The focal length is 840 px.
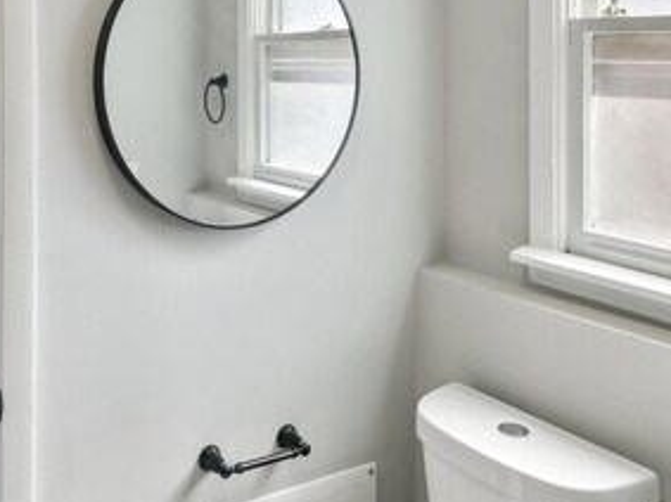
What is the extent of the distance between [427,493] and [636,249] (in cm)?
67

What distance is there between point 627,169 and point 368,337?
644 millimetres

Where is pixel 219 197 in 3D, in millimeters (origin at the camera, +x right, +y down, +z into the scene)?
(-227, -104, 1601)

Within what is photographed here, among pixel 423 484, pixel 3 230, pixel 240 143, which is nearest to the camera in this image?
pixel 3 230

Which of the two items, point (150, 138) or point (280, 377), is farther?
point (280, 377)

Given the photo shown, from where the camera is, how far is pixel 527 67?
5.88ft

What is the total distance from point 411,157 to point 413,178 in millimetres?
50

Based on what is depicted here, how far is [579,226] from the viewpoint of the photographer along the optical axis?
1787 millimetres

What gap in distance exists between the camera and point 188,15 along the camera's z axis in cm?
151

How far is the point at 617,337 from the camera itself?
162 cm

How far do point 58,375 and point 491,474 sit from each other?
0.79 meters

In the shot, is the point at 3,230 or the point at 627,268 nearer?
the point at 3,230

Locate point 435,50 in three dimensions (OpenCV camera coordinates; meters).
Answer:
(0.23, -0.47, 1.95)

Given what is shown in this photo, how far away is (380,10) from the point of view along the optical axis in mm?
1835

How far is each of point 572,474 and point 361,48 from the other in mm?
936

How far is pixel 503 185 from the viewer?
1.89 m

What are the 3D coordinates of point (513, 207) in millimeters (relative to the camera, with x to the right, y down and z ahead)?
(379, -99, 1874)

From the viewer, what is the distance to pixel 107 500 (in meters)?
1.56

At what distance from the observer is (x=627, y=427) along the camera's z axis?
161 centimetres

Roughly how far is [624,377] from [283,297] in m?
0.66

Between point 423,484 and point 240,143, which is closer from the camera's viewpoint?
point 240,143

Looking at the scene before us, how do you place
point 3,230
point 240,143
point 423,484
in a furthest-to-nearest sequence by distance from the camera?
1. point 423,484
2. point 240,143
3. point 3,230

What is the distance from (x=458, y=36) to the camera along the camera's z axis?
193 cm
